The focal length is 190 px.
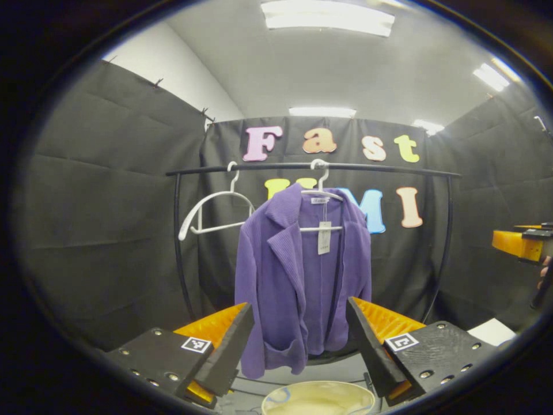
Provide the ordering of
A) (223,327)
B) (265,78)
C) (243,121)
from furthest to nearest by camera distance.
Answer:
(265,78) > (243,121) > (223,327)

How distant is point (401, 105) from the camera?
6.961 feet

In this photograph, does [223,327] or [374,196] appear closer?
[223,327]

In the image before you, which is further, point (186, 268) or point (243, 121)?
point (243, 121)

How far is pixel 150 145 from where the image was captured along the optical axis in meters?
0.868

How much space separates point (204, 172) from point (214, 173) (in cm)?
75.8

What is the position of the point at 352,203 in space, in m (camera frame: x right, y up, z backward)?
(0.213, 0.012, -0.484)

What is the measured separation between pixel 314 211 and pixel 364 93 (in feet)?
9.567

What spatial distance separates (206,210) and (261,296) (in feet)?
3.156

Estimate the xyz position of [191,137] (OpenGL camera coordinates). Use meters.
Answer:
(-0.669, 0.609, -1.221)

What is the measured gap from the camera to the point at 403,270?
0.938m

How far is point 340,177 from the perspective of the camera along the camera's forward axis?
115.2cm

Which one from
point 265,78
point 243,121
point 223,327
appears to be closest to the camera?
point 223,327

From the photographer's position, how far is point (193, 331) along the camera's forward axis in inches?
3.17

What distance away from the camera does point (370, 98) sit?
221.7 centimetres

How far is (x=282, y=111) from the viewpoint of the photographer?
3.010m

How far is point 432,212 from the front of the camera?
96.7cm

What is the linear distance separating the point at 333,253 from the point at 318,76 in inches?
105.62

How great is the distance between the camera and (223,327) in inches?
3.70

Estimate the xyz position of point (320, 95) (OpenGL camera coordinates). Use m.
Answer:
(0.661, 2.067, -2.411)

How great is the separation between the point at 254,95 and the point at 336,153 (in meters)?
2.216

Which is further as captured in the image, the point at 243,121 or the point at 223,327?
the point at 243,121

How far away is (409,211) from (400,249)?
30.6 centimetres
